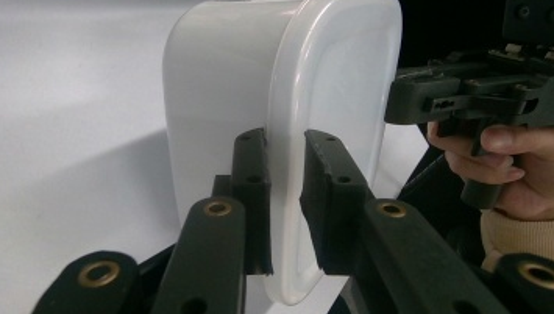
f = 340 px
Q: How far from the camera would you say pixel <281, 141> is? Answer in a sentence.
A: Measured from the camera, pixel <281, 141> is 118 mm away.
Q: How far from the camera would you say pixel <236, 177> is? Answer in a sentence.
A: Measured from the camera, pixel <236, 177> is 84 mm away.
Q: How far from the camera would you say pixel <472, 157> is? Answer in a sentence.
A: Measured from the camera, pixel <472, 157> is 234 mm away.
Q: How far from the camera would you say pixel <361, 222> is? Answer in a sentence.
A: Measured from the camera, pixel <361, 222> is 77 mm away.
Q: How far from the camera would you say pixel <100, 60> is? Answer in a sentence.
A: Measured from the camera, pixel <100, 60> is 186 mm away.
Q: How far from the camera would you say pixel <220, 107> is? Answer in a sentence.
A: Measured from the camera, pixel <220, 107> is 138 mm away.
